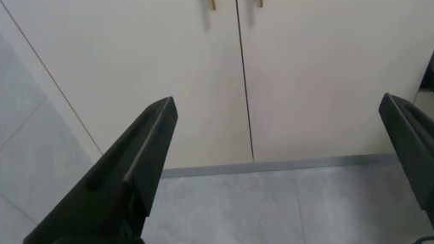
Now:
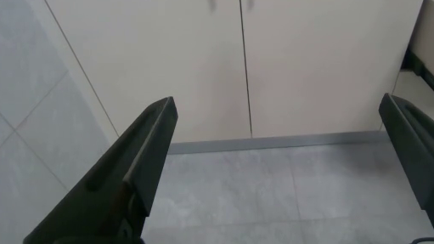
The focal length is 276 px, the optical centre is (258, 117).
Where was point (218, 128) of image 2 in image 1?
[217, 153]
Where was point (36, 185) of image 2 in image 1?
[4, 235]
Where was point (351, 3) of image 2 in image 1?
[365, 19]
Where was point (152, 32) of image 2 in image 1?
[139, 54]
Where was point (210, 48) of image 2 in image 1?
[205, 70]
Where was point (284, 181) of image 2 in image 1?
[290, 209]
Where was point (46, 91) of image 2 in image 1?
[18, 123]
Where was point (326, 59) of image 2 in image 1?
[336, 79]
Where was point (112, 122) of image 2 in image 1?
[100, 149]
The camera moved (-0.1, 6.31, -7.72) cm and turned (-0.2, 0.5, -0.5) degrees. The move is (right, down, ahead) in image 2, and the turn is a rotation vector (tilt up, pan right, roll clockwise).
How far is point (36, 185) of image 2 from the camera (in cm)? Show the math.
Same point in image 1: (4, 235)
Lens distortion: too large to triangulate
Estimated depth ≈ 55.2 cm
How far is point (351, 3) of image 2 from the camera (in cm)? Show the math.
Same point in image 1: (365, 19)
Lens distortion: small
Corrected for the turn = (365, 19) rotated by (0.2, -0.5, 0.5) degrees = (363, 19)
Disparity in y = 19 - 3 = 16 px
Pixels from centre = 19 - 117 = -98 px
Depth = (focal length × move down - pixels from centre × move ahead) / disparity = (276 × 6.31 - (-98) × (-7.72)) / 16 = (1741.56 - 756.56) / 16 = 985 / 16 = 61.6 cm
